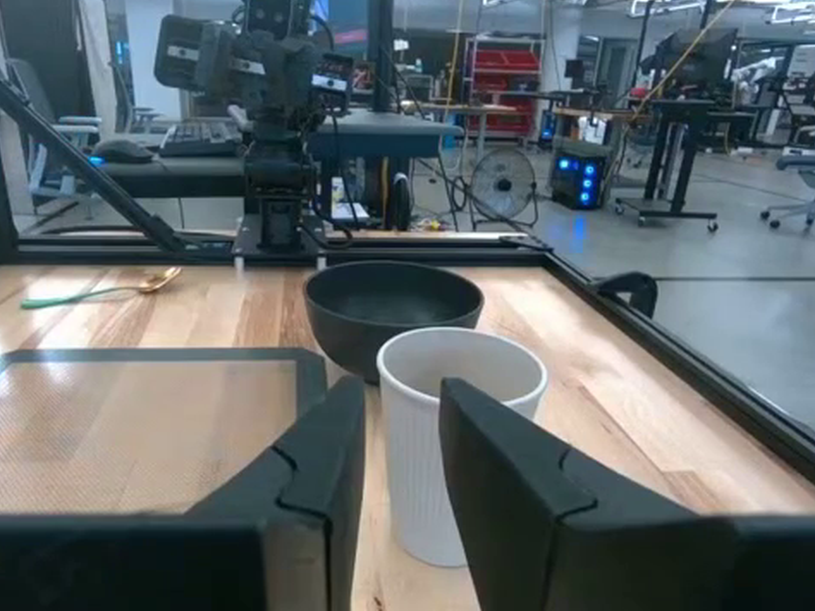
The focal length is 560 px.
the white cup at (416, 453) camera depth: 26.6 cm.
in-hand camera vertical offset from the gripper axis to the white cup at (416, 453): Down 10.6 cm.
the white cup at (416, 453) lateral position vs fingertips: Right 2.1 cm.
